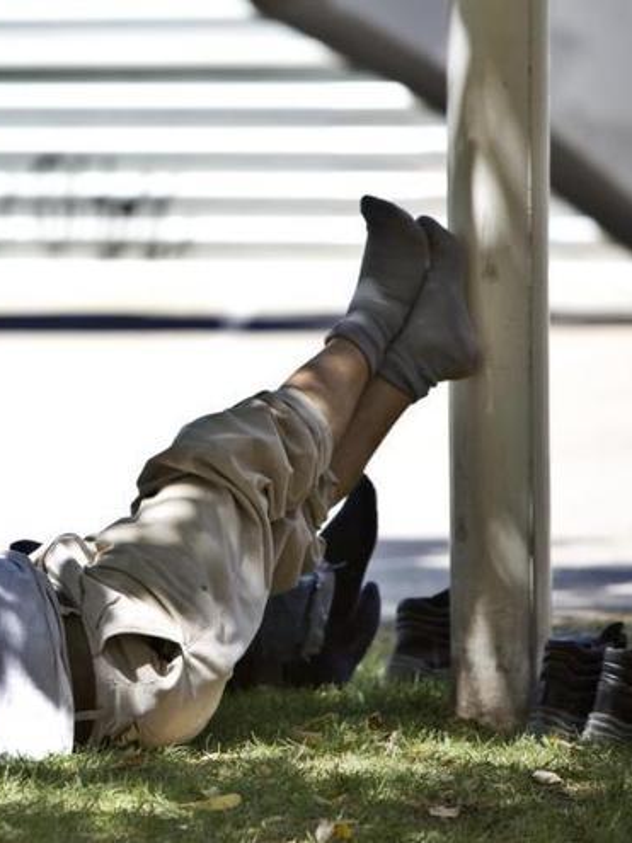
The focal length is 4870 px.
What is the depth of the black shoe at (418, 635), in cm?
1208.6
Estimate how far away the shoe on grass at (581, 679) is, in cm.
1029.7
